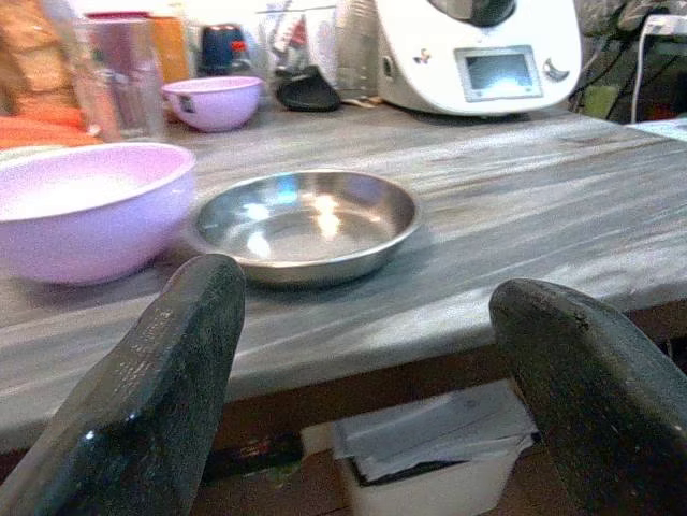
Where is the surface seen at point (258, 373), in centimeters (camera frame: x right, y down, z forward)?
(-4.3, 5.5, 20.7)

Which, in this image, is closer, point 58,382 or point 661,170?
point 58,382

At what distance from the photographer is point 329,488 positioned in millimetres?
887

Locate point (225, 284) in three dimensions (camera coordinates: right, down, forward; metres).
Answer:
(-0.025, 0.006, 0.089)

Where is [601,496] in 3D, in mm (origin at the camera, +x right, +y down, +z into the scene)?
(38, 36, 66)

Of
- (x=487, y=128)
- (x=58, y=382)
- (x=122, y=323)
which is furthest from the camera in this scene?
(x=487, y=128)

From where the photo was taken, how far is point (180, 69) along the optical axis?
67.2 centimetres

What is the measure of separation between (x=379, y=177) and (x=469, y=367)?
16.1cm

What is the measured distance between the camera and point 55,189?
0.993ft

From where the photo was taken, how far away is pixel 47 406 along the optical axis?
0.19 meters

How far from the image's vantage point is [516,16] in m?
0.62

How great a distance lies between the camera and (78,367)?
8.18 inches

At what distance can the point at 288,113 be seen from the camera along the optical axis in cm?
71.5

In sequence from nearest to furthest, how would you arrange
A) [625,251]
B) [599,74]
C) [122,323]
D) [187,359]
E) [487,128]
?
[187,359]
[122,323]
[625,251]
[487,128]
[599,74]

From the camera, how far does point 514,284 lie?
0.10 meters

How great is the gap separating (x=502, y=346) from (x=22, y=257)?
0.25m

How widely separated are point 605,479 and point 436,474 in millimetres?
730

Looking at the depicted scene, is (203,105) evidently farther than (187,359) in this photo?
Yes

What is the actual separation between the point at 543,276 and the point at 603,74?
743 mm

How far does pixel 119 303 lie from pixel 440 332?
0.18 metres

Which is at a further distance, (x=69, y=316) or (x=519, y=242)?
(x=519, y=242)

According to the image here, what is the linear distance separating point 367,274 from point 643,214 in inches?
8.90

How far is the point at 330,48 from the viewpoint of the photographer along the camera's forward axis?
2.406 ft
